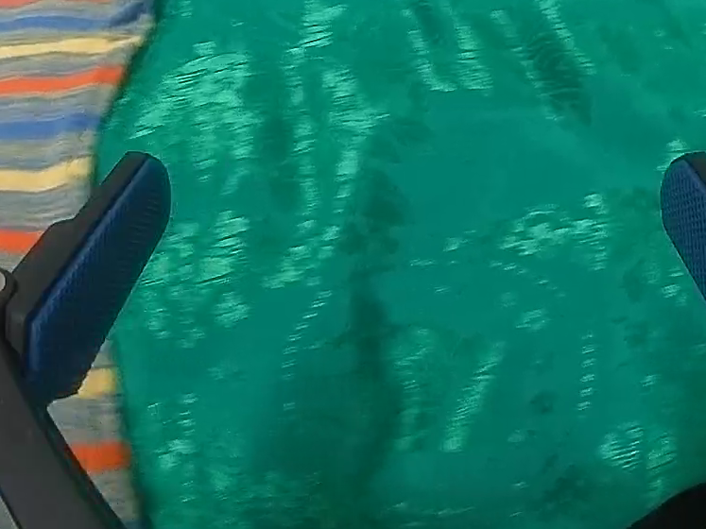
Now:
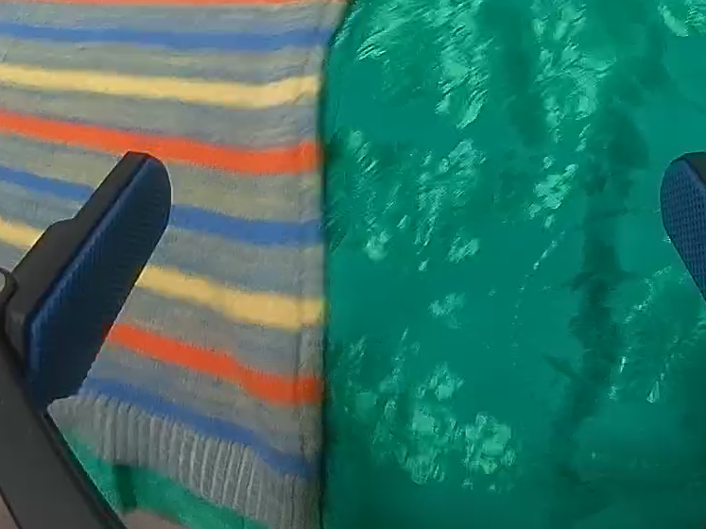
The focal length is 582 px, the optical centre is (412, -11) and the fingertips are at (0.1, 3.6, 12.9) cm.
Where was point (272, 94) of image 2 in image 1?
[51, 178]
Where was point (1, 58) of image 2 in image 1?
out of view
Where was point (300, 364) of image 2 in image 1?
[100, 431]
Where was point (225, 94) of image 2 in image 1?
[12, 181]
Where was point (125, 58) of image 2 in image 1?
out of view
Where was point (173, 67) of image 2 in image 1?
out of view
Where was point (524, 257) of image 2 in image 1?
[291, 319]
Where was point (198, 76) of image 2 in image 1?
out of view
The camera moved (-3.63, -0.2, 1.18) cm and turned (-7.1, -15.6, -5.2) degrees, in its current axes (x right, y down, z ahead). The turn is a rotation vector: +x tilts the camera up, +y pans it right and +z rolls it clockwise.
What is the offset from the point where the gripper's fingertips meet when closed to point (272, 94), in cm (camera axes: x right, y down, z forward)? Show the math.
In image 1: (51, 178)
Lens distortion: too large to triangulate
Estimated depth ~ 21.2 cm
Right of the camera ~ -5.3 cm
Down from the camera ~ 4.0 cm
From the fingertips = (right, down, depth) - fingertips = (-5.3, 4.0, 21.2) - (0.1, 3.6, 12.9) = (-5.4, 0.4, 8.3) cm
Would closing now pinch that exact spot? no
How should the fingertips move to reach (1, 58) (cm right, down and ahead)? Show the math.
In image 1: out of view, so can't triangulate
Estimated depth ~ 24.3 cm
Right of the camera ~ -21.1 cm
Down from the camera ~ 3.5 cm
From the fingertips = (right, down, depth) - fingertips = (-21.1, 3.5, 24.3) - (0.1, 3.6, 12.9) = (-21.2, -0.1, 11.4) cm
Would closing now pinch that exact spot? no
